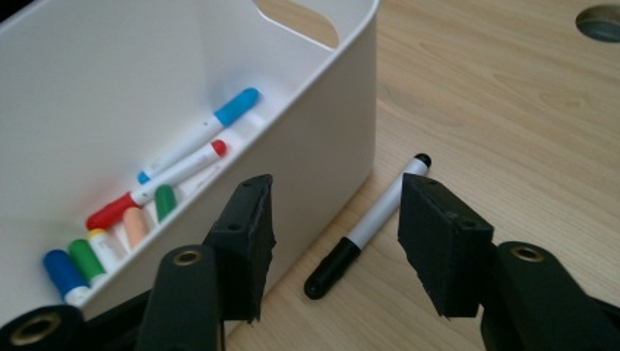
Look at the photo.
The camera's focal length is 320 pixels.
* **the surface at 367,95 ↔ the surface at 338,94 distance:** 1.2 inches
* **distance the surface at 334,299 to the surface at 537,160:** 7.2 inches
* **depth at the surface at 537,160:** 9.3 inches
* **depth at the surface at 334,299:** 8.7 inches
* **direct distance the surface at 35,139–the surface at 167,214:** 3.9 inches
